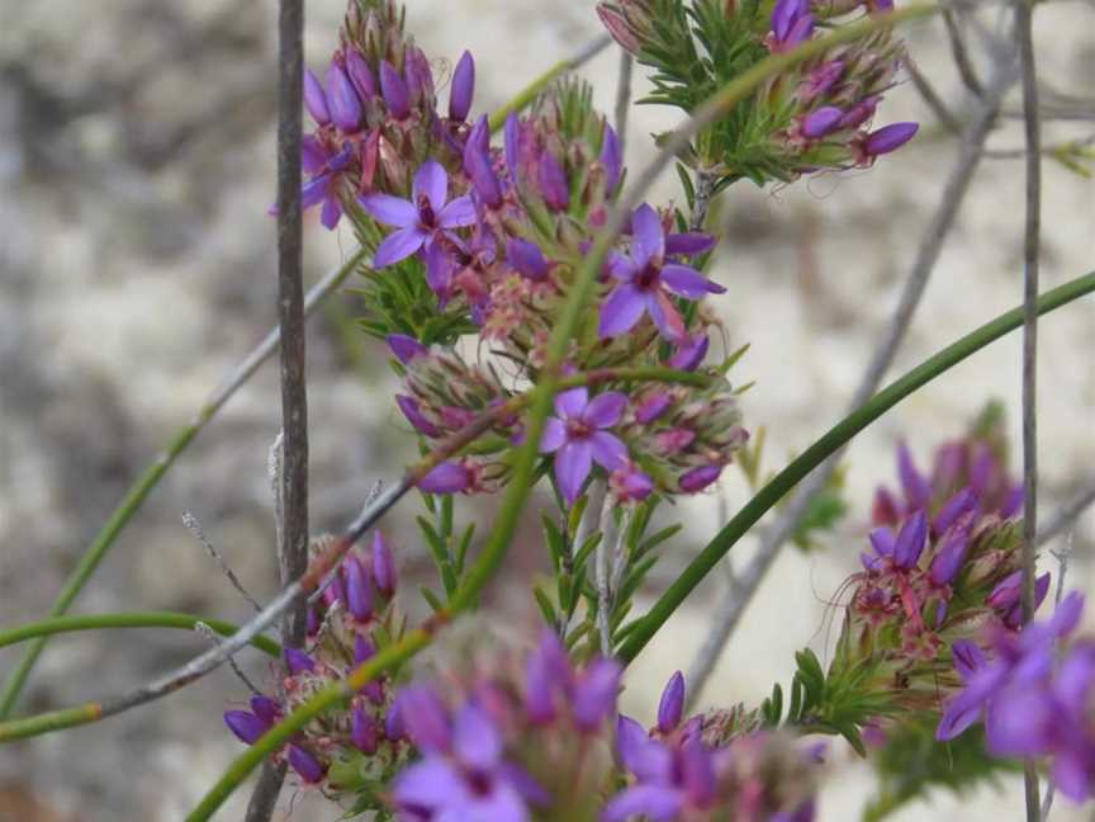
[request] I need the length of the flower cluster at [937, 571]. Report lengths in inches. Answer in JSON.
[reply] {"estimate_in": 1.6}
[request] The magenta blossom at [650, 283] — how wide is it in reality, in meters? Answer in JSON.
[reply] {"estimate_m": 0.015}
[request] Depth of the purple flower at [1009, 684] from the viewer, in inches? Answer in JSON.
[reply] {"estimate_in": 8.8}
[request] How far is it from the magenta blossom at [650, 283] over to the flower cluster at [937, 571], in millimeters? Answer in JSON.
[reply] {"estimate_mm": 54}
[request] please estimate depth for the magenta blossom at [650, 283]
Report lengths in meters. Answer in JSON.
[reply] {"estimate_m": 0.263}
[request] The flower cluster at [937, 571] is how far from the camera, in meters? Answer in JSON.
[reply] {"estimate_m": 0.281}
